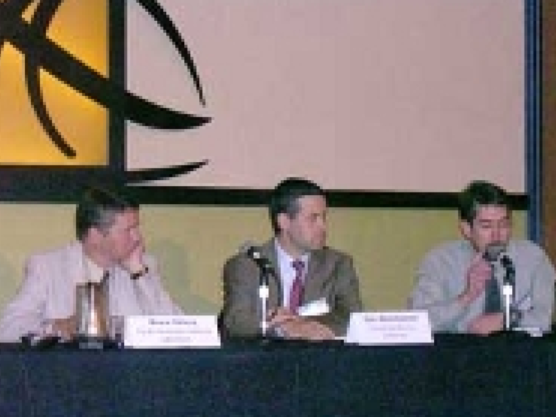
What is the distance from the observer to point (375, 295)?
12694 mm

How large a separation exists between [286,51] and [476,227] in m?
2.07

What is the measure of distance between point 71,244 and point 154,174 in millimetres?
1740

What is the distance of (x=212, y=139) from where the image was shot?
12088 mm

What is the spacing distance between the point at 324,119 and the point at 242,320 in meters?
2.74

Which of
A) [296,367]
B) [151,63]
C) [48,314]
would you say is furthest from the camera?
[151,63]

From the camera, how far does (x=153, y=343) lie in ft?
25.6

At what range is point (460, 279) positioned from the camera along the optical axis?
413 inches

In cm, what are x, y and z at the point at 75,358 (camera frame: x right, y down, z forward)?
(-46, 34, 747)

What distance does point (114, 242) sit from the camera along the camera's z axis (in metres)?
9.80

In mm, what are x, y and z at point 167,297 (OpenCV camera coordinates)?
(-350, 280, 10256)

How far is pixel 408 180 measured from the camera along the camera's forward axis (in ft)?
41.9

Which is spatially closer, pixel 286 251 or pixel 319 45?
pixel 286 251

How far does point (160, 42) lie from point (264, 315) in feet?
10.8

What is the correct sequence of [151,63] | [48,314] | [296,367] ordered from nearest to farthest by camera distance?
1. [296,367]
2. [48,314]
3. [151,63]

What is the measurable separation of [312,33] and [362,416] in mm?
4713

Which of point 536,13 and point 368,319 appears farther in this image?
point 536,13

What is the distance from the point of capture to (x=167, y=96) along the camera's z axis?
11948 millimetres

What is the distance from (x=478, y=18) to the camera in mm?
13084

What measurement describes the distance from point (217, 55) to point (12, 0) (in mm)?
1056

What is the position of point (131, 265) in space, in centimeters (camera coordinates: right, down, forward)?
(-45, 17, 992)

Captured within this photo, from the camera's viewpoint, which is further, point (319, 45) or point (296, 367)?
point (319, 45)

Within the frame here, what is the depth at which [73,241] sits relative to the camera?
439 inches
